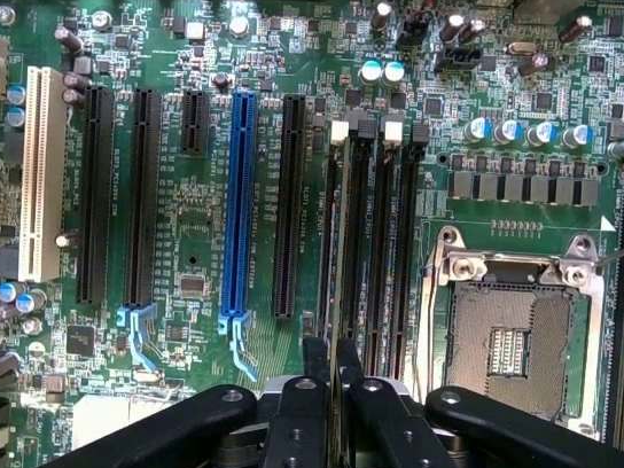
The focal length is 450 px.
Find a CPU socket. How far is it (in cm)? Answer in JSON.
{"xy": [512, 338], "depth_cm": 18.8}
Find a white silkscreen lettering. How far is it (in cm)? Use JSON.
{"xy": [116, 161], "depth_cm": 19.2}
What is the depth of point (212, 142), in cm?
19.1
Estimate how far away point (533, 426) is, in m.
0.092
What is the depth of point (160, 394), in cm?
19.4
